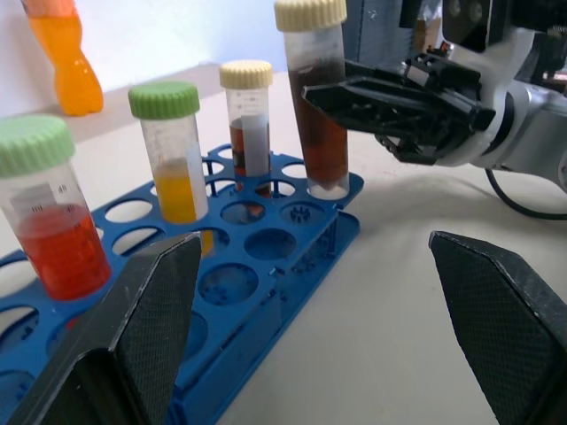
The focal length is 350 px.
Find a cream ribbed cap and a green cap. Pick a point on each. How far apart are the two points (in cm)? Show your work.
Cream ribbed cap: at (310, 15), depth: about 17.9 cm
Green cap: at (165, 102), depth: about 17.2 cm
Offset across the image: about 8.6 cm
Depth offset = 17.9 - 17.2 = 0.7 cm
Total distance = sqrt(offset across the image^2 + depth offset^2) = sqrt(8.6^2 + 0.7^2) = 8.6 cm
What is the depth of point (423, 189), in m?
0.32
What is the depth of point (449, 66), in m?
0.20
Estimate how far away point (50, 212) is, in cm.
14.1
